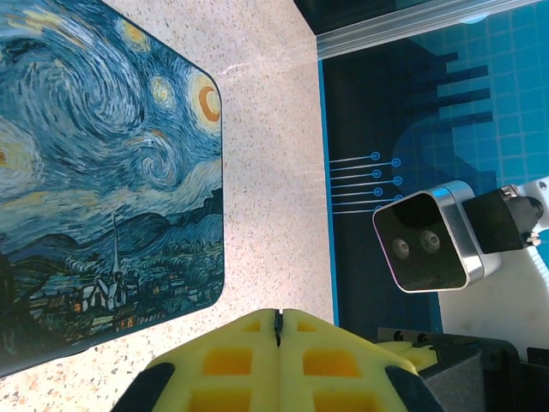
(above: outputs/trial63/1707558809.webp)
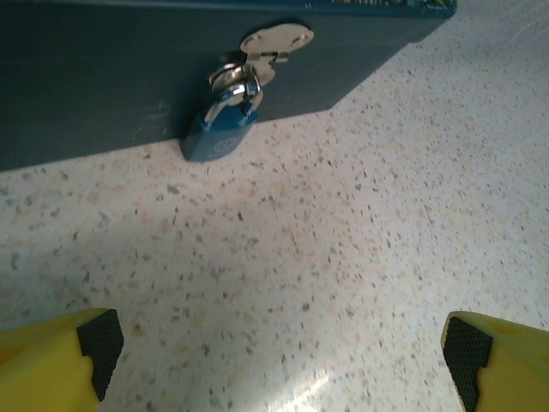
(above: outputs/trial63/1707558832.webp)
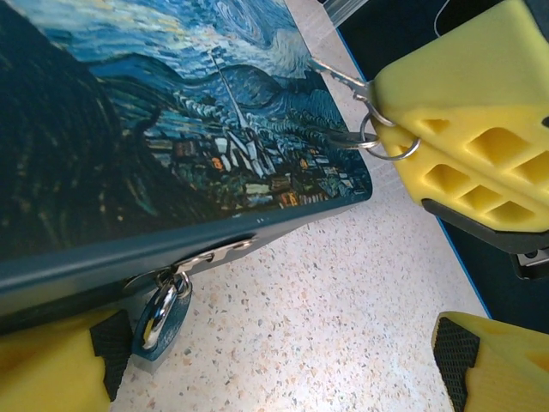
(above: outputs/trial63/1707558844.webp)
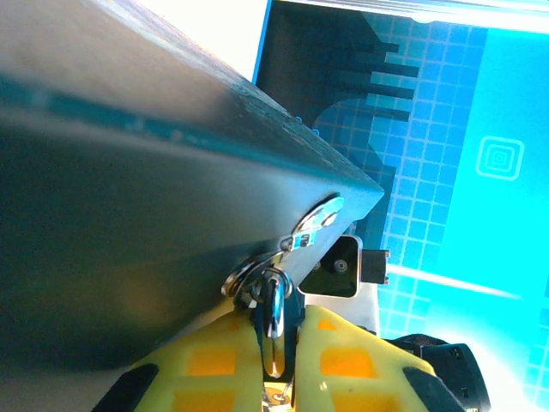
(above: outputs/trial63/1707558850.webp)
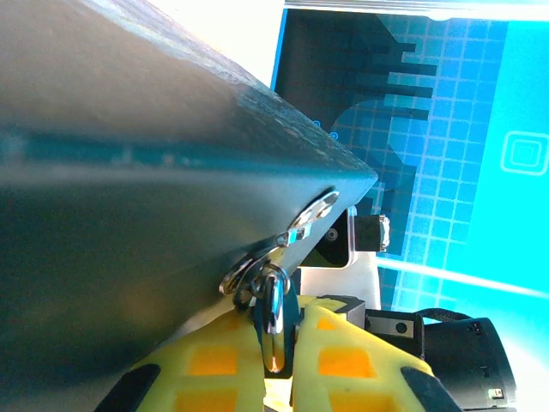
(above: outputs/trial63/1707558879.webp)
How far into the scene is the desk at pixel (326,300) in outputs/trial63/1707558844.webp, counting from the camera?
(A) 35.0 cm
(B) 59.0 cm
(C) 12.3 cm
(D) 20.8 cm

D

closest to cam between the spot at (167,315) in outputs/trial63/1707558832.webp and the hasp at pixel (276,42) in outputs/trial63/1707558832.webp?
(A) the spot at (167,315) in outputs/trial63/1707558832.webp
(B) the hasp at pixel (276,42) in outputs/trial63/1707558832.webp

B

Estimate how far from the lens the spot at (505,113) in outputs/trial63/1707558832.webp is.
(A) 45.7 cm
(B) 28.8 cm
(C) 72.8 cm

B

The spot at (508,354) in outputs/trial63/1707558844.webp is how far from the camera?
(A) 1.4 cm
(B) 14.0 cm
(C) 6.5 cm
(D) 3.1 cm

C

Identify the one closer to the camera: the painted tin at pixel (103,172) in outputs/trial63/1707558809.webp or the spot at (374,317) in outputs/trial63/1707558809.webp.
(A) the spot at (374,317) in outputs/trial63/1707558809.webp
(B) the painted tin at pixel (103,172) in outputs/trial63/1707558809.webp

B

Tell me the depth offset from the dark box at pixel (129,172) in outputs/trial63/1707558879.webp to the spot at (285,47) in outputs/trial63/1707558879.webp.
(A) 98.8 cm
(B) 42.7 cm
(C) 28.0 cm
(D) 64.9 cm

D

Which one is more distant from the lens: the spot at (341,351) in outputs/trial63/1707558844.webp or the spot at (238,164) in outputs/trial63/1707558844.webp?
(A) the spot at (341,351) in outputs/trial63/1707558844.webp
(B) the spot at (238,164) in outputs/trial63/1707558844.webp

A

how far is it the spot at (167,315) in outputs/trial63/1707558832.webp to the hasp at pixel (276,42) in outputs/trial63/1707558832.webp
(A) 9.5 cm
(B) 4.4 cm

A

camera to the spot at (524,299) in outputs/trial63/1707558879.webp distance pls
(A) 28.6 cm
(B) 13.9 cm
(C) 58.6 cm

C

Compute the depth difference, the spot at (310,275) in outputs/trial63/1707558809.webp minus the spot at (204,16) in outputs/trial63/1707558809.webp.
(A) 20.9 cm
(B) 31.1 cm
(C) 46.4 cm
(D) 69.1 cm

A

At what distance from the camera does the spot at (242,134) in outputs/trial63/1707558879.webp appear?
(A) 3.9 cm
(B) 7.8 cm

B

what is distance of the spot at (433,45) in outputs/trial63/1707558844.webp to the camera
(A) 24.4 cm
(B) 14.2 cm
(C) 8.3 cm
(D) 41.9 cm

C

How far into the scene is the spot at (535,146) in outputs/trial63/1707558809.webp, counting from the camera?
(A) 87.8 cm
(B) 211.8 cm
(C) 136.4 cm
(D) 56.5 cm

D

